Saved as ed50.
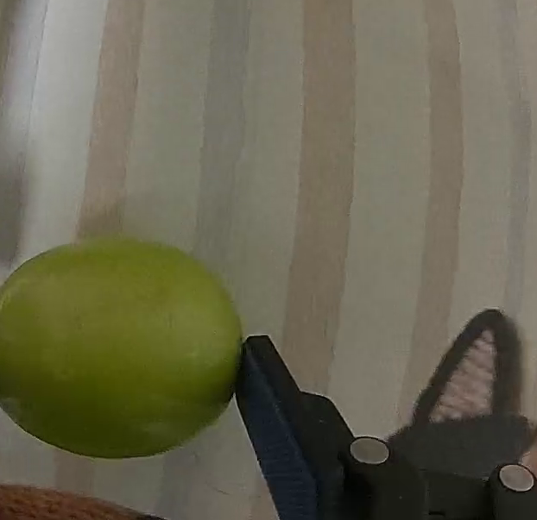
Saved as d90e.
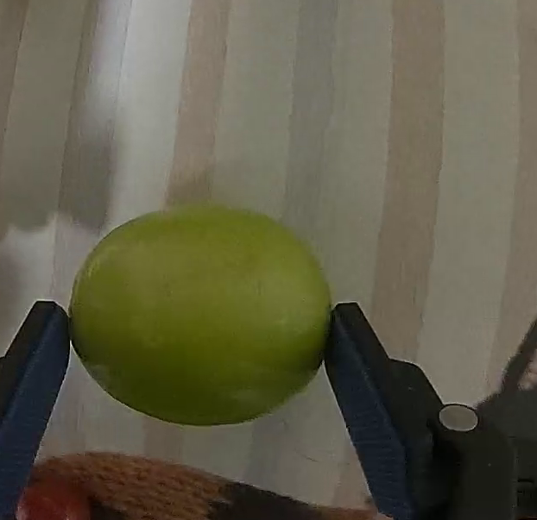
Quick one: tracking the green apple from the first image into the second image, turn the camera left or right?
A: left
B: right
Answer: B
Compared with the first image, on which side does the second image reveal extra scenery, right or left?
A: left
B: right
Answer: A
